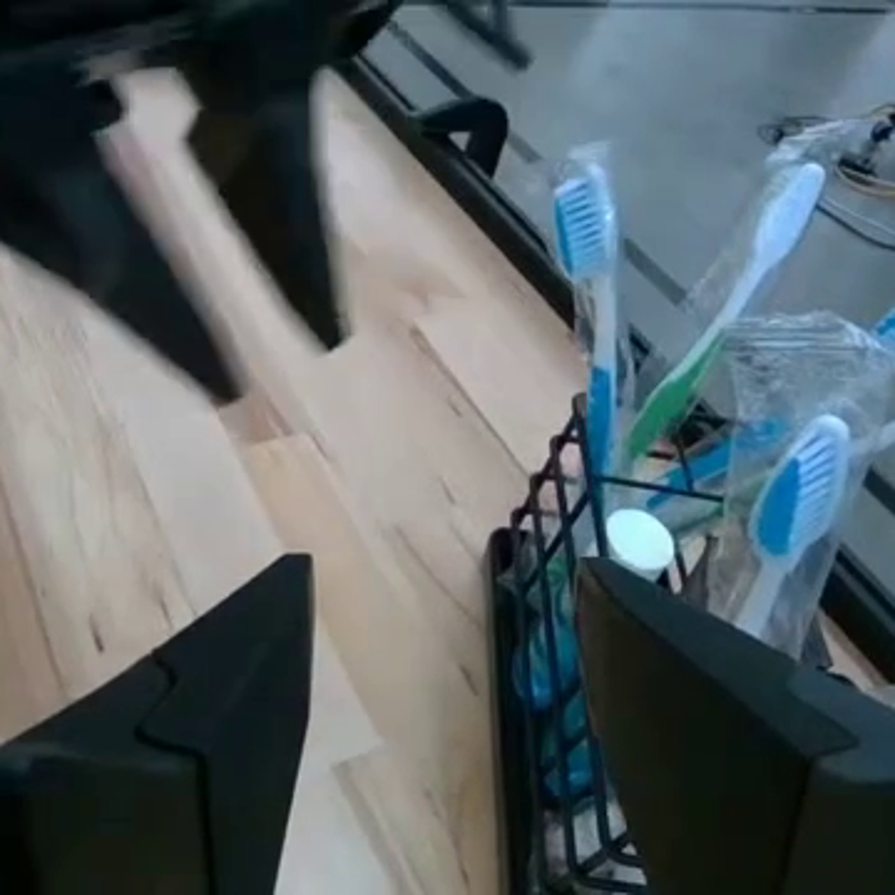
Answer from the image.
(1) tcp to the toothbrush located at (796, 508) along the approach axis, how far
Give it in cm.
Solution: 5.2 cm
(2) Gripper needs to go left or right to reach the toothbrush located at (796, 508)?
Solution: Right
